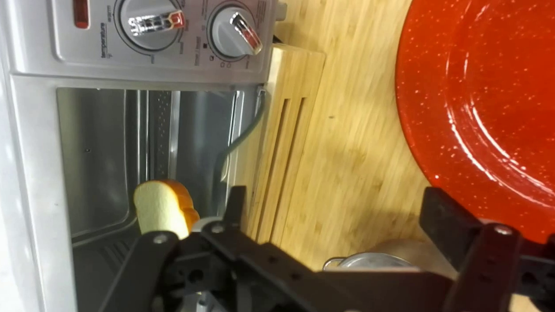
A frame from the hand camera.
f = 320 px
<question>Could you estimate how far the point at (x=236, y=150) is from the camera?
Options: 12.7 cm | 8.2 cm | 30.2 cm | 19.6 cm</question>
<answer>30.2 cm</answer>
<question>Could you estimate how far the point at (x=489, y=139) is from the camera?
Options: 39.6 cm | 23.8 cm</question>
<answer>23.8 cm</answer>
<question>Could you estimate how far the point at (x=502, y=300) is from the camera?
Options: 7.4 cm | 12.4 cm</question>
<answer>7.4 cm</answer>
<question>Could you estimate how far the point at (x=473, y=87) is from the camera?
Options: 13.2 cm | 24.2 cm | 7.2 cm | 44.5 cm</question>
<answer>24.2 cm</answer>
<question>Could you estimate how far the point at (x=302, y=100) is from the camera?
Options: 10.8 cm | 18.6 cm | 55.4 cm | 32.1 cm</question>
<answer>32.1 cm</answer>
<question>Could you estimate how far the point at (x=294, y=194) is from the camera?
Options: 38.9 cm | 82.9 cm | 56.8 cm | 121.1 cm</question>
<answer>38.9 cm</answer>
